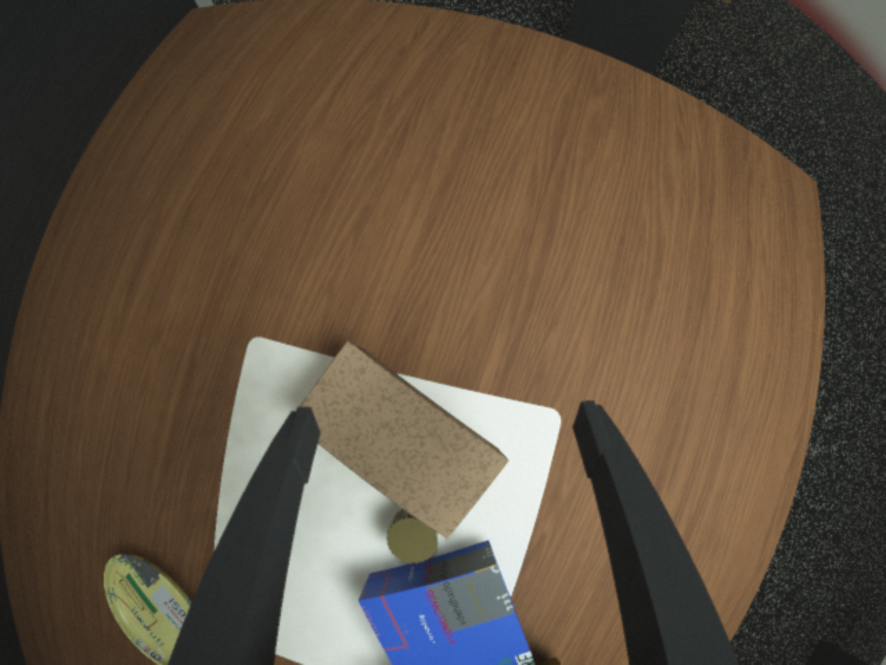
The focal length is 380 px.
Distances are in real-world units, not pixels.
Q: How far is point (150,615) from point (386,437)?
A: about 35 centimetres
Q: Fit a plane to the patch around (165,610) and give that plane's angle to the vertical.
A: about 90 deg
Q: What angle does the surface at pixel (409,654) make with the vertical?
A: about 90 deg
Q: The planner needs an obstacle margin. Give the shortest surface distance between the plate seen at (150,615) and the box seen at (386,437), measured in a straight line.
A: about 22 centimetres
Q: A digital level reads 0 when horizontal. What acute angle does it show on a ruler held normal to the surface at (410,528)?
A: about 90 deg
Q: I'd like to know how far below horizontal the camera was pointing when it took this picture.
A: about 82 deg
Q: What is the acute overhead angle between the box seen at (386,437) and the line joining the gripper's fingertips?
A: about 38 deg
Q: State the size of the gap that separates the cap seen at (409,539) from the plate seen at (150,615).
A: about 21 centimetres
